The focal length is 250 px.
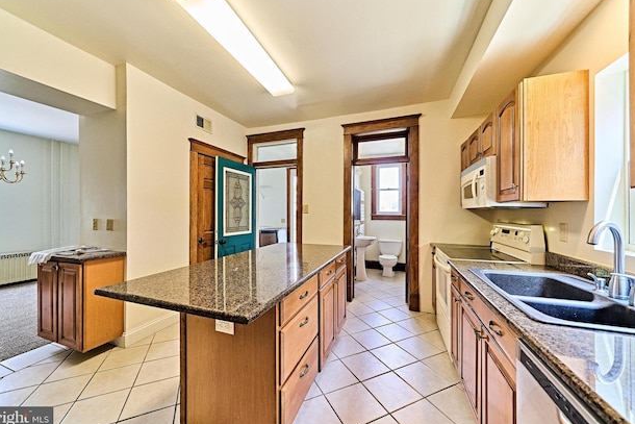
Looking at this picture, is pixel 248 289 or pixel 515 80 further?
pixel 515 80

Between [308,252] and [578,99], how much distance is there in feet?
6.83

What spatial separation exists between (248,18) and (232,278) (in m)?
1.79

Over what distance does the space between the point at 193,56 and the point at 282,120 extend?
64.8 inches

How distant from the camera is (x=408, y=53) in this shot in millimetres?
2201

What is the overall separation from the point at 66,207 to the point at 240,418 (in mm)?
5857

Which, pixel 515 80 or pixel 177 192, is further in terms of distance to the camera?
pixel 177 192

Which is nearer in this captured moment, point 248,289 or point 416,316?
point 248,289

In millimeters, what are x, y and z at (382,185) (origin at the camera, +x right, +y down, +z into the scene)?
(1382, -563, 5404)

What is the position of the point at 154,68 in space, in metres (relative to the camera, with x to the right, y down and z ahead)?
(-1.59, -1.40, 2.41)

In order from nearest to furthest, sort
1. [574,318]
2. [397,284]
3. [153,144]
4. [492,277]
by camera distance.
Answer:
[574,318]
[492,277]
[153,144]
[397,284]

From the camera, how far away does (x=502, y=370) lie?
42.3 inches

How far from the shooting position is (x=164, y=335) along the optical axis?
2588 millimetres

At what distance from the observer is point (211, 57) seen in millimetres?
2236

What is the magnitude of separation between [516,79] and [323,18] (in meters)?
1.69

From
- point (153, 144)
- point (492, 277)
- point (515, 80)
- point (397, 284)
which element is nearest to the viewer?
point (492, 277)

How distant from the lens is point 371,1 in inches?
64.7

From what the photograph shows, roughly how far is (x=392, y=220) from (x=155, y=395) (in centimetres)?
455

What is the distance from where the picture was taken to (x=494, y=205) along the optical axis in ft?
6.84

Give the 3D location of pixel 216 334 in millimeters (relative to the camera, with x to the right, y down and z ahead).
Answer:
(-520, 625, 1296)

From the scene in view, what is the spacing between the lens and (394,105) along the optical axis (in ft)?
10.7

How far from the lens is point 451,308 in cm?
204

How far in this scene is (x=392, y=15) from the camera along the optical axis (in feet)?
5.77
